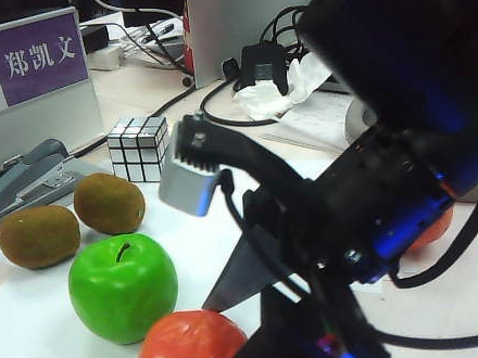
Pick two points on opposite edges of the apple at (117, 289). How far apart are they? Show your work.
Actual span: about 7.8 cm
Edge pixels: (83, 323), (161, 247)
Span in pixels = sqrt((161 - 83)^2 + (323 - 247)^2) = 109 px
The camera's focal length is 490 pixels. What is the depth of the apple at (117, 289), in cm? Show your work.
Distance from the camera = focal length * actual span / span in pixels = 490 * 7.8 / 109 = 35.1 cm
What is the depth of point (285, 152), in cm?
61.9
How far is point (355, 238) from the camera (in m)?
0.23
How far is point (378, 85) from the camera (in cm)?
20.6
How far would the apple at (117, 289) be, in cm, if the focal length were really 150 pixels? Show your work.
Distance from the camera = focal length * actual span / span in pixels = 150 * 7.8 / 109 = 10.7 cm
